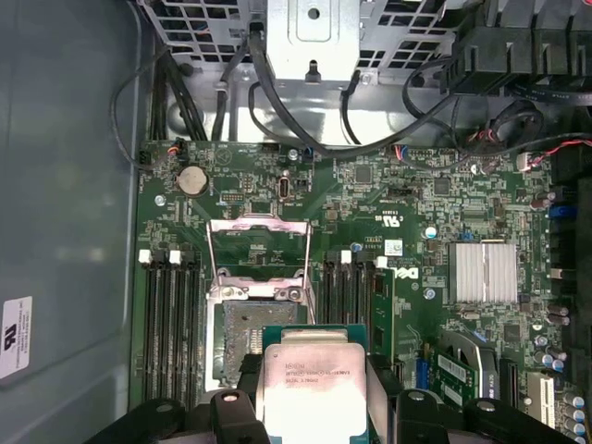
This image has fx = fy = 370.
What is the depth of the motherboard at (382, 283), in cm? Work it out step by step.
Actual span: about 30.1 cm
Opposite edges: (136, 269), (552, 294)
Apparent span = sqrt((552 - 136)^2 + (294 - 269)^2) = 417 px
Distance = focal length * actual span / apparent span = 370 * 30.1 / 417 = 26.7 cm
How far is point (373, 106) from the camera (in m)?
0.286
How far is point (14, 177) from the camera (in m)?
0.144
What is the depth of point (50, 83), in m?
0.162
